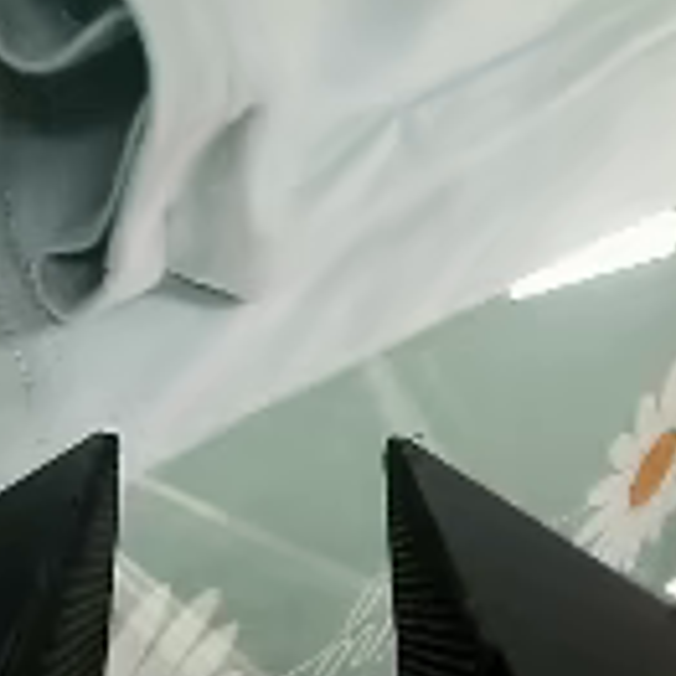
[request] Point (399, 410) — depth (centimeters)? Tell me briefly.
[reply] Looking through the camera, point (399, 410) is about 33.8 cm away.
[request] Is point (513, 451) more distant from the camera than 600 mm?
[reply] no
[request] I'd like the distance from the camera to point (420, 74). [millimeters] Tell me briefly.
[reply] The distance between the lens and point (420, 74) is 278 mm.
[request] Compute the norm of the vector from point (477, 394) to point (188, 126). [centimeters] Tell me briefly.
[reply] In the real scene, point (477, 394) and point (188, 126) are separated by 17.2 cm, point to point.
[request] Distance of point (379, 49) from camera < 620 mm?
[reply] yes
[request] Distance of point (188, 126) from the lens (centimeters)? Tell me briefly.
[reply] The distance between the lens and point (188, 126) is 22.2 cm.
